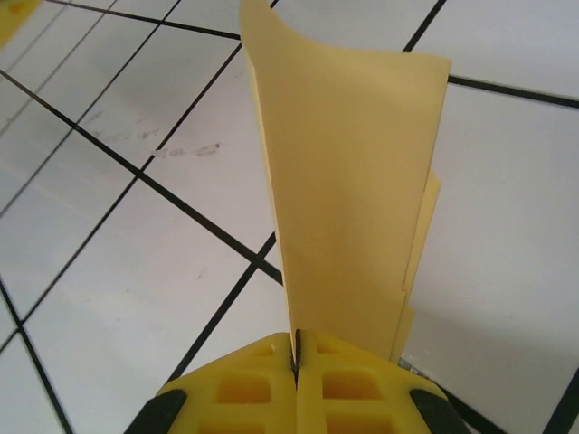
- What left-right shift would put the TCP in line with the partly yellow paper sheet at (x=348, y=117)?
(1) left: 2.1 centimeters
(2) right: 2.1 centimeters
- 2
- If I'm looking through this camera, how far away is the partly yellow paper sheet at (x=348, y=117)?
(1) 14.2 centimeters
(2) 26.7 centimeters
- 1
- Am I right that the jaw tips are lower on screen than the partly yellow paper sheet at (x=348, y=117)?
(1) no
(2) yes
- 2
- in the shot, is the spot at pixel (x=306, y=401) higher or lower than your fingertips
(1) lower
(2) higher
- 1
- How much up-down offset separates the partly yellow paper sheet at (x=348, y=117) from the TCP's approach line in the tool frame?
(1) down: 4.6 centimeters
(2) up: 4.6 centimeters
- 2
